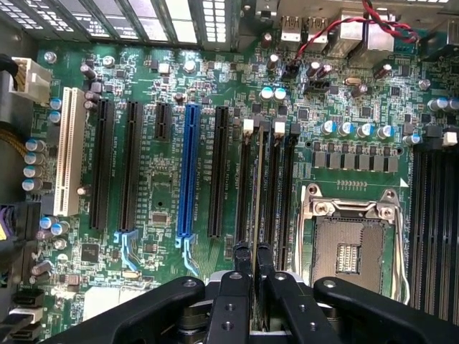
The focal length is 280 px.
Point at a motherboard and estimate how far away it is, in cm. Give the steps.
Location: (212, 150)
Edge pixels: (29, 190), (410, 189)
Span in the image = √((410 − 29)² + (190 − 189)²) = 381 px
Physical span ≈ 26.7 cm
Depth = focal length × physical span ÷ span in the image = 280 × 26.7 ÷ 381 = 19.6 cm
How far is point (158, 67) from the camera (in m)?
0.201
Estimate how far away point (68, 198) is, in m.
0.184
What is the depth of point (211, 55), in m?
0.202
